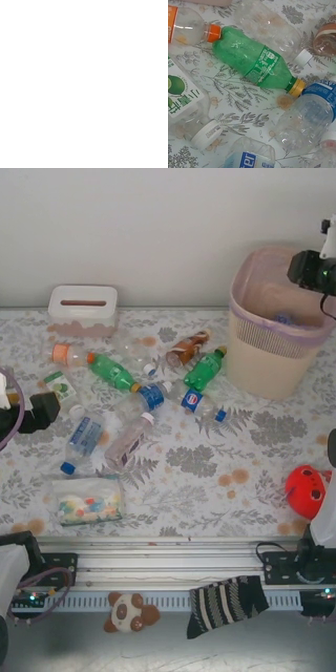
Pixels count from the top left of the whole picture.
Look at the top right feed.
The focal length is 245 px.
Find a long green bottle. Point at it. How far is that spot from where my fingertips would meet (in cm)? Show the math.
Where the fingertips would meet: at (255, 156), depth: about 9.3 cm
Long green bottle: at (253, 61), depth: about 37.7 cm
Ahead = object depth - fingertip depth = 37.7 - 9.3 = 28.4 cm
Right of the fingertips: about 0.3 cm
Down from the fingertips: about -4.1 cm
Distance = sqrt(ahead^2 + right^2 + down^2) = sqrt(28.4^2 + 0.3^2 + (-4.1)^2) = 28.7 cm
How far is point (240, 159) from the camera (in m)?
0.275
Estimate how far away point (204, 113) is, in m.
0.321
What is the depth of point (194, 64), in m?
0.398
